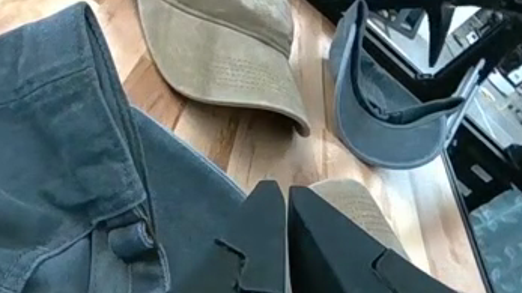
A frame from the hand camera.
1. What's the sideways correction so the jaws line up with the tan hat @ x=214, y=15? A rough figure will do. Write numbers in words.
Forty-eight millimetres to the left
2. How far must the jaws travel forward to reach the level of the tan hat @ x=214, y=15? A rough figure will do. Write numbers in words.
Three hundred thirty-one millimetres
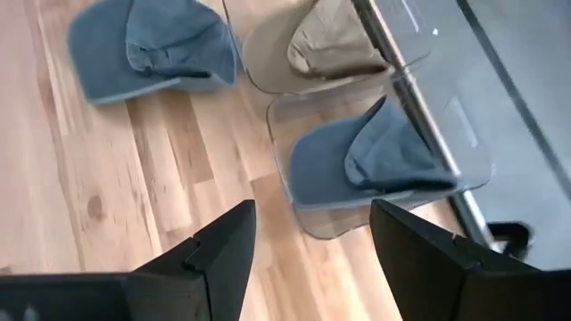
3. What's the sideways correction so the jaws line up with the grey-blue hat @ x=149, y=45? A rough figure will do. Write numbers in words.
Two hundred twenty-one millimetres to the left
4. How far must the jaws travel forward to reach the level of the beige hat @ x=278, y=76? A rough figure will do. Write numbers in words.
Three hundred forty-two millimetres
